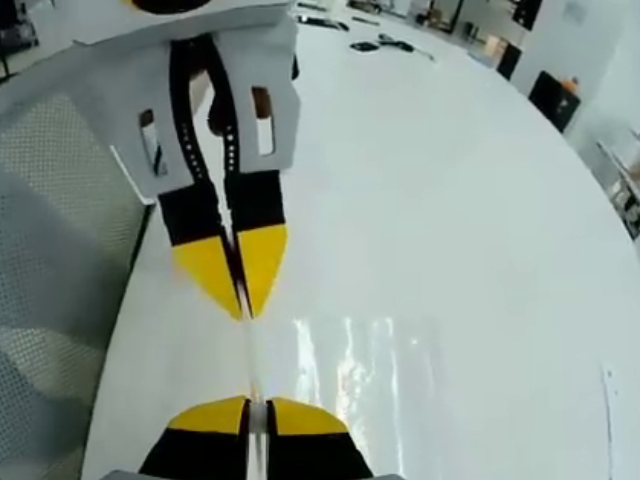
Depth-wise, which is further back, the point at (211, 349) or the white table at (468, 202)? The white table at (468, 202) lies farther out.
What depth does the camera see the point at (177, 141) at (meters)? I'd say 0.112 m.
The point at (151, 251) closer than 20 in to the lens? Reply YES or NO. YES
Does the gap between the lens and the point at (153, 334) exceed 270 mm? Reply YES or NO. NO
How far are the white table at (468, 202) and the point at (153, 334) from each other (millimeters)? They're about 402 mm apart.
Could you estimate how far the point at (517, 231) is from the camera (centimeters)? Around 41.2 cm.
